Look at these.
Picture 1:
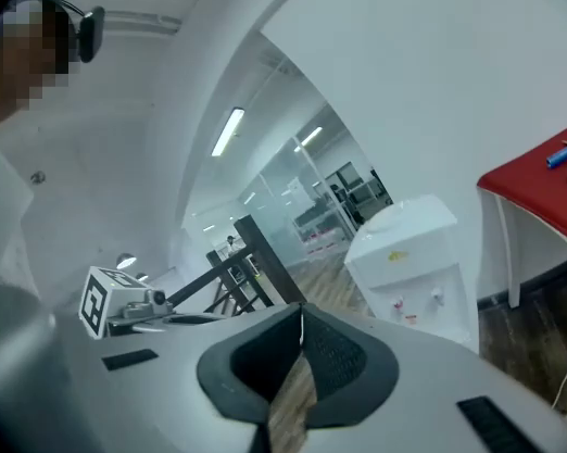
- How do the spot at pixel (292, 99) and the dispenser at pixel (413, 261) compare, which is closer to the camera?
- the dispenser at pixel (413, 261)
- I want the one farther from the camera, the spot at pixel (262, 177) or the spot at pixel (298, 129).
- the spot at pixel (262, 177)
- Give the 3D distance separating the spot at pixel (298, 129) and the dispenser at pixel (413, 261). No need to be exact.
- 3.0 meters
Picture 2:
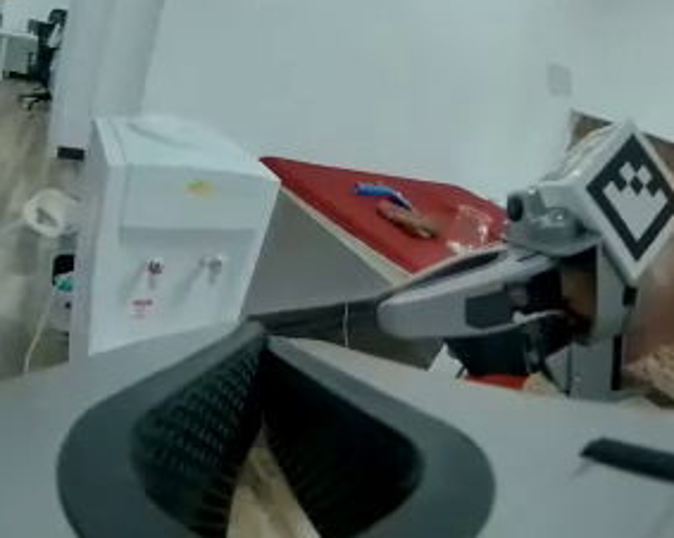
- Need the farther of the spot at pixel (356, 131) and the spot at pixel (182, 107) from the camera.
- the spot at pixel (356, 131)
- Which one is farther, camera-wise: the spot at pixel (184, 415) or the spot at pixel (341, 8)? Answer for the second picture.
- the spot at pixel (341, 8)
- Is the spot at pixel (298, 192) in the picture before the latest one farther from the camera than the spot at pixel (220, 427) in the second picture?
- yes
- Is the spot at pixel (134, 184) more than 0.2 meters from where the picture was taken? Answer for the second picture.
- yes
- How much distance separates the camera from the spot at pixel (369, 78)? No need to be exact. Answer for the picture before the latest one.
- 0.5 meters
